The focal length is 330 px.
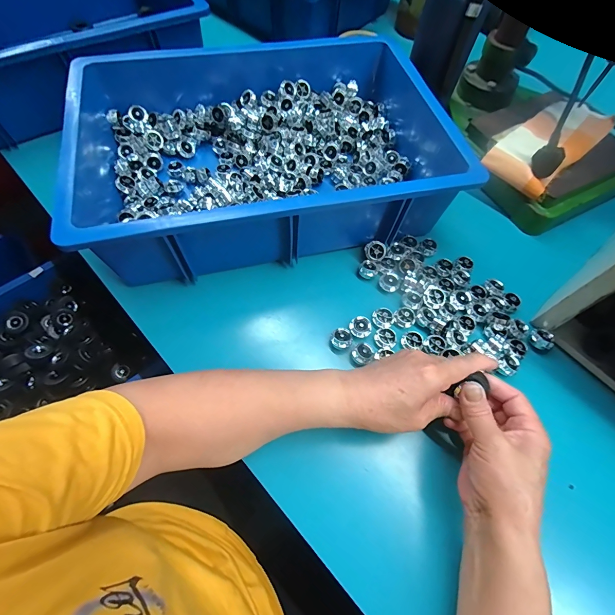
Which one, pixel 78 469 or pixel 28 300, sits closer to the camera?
pixel 78 469

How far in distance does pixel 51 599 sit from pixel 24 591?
0.02 meters

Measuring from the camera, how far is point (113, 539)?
0.24m

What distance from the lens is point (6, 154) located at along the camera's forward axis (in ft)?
1.67

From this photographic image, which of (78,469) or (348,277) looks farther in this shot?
(348,277)

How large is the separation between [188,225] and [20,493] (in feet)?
0.74

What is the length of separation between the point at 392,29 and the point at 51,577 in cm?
106.7

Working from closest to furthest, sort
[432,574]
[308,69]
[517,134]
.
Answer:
1. [432,574]
2. [517,134]
3. [308,69]

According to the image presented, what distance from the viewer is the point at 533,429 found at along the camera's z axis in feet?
0.89

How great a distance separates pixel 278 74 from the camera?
507mm

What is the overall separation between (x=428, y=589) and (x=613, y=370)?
30.9 cm

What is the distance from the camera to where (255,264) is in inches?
16.32

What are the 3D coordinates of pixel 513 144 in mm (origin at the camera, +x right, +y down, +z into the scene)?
(290, -229, 457)

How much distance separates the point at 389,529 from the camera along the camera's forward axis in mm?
320

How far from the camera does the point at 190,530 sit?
388 mm

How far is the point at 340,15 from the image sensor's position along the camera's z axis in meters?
0.65

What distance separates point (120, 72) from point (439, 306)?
0.53 meters

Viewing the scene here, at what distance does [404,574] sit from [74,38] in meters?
0.77

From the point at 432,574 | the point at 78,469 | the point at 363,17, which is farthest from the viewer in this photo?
the point at 363,17

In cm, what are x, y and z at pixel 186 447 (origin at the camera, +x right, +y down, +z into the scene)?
(-10.3, 12.0, 27.9)

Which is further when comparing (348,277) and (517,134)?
(517,134)

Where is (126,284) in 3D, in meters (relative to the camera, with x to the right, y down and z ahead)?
(-0.211, -0.027, 0.380)

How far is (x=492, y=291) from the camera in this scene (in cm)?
41.0
